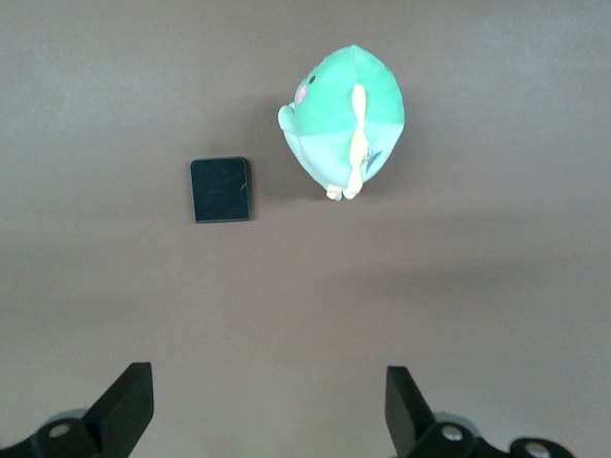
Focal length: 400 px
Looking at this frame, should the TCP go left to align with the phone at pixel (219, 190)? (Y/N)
Y

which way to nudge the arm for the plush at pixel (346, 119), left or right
Right

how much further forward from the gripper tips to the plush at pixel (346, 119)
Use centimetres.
19.3 centimetres

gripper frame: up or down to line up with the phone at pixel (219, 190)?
Up

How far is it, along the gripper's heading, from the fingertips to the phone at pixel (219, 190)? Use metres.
0.373 metres

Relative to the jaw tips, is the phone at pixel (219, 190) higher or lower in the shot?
Higher

